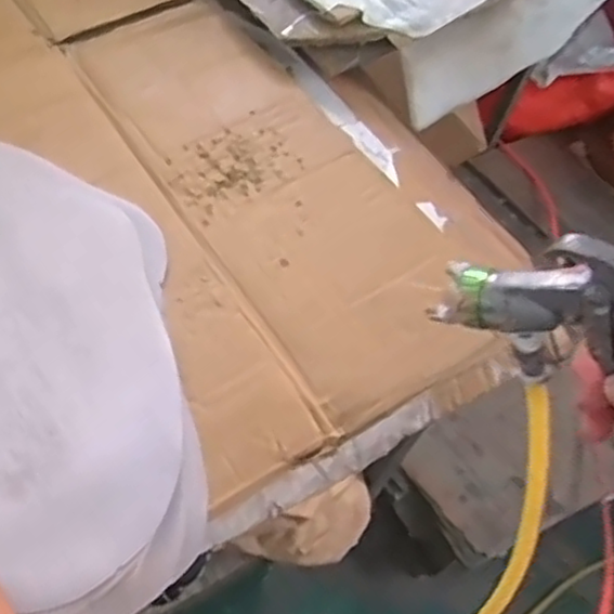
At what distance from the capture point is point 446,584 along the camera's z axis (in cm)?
134.8

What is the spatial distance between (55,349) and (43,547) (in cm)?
16.2

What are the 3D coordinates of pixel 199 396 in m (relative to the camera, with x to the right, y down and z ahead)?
(-0.100, 0.079, 0.675)

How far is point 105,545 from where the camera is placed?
57.6 centimetres

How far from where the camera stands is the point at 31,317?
644 millimetres

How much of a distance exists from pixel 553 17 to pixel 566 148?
28.99 inches

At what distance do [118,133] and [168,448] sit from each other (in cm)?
38.7

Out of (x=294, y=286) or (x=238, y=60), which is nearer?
(x=294, y=286)

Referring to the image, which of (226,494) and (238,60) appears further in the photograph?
(238,60)

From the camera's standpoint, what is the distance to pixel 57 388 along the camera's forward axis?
62.0 cm

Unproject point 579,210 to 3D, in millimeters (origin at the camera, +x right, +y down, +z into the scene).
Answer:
(564, -215, 1654)

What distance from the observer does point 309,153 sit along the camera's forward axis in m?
0.84

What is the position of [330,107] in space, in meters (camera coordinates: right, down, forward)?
(0.029, -0.250, 0.904)

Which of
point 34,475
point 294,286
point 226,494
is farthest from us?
point 294,286

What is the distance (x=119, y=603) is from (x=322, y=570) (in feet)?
2.39

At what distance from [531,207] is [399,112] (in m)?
0.75

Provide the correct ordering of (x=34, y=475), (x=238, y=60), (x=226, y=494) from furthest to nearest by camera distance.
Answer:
(x=238, y=60) > (x=226, y=494) > (x=34, y=475)

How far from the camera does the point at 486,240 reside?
84.9 cm

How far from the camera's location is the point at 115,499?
59.3 centimetres

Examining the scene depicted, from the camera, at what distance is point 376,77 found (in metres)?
1.02

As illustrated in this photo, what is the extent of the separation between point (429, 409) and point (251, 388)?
7.54 inches

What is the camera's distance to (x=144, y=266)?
70.1cm
